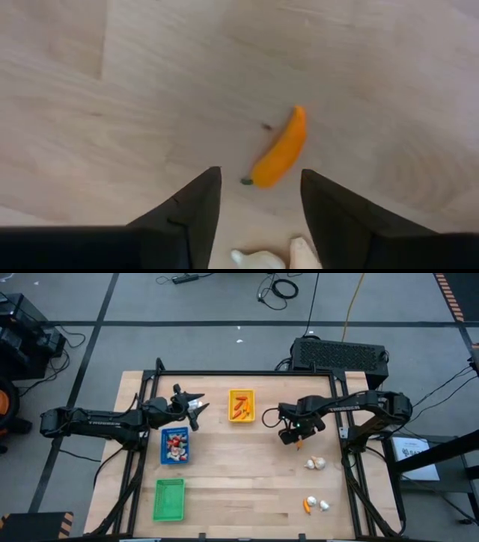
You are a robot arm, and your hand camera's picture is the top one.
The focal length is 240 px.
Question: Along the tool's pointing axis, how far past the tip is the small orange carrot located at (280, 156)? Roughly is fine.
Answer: about 1 inch

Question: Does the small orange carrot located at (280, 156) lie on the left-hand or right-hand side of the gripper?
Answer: right

